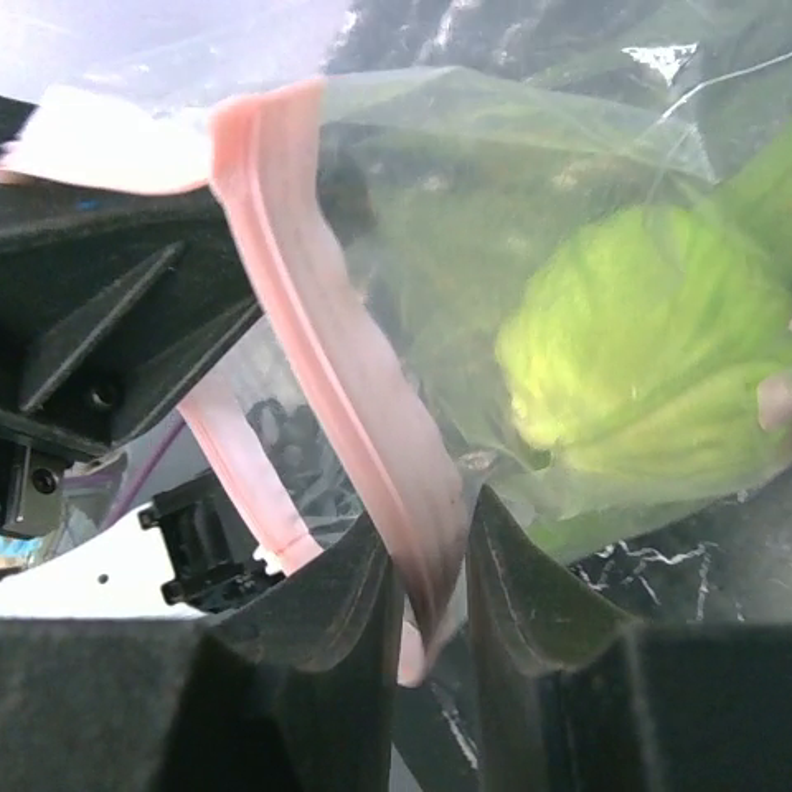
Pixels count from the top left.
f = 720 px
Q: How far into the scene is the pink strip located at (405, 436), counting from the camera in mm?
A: Roughly 119 mm from the viewpoint.
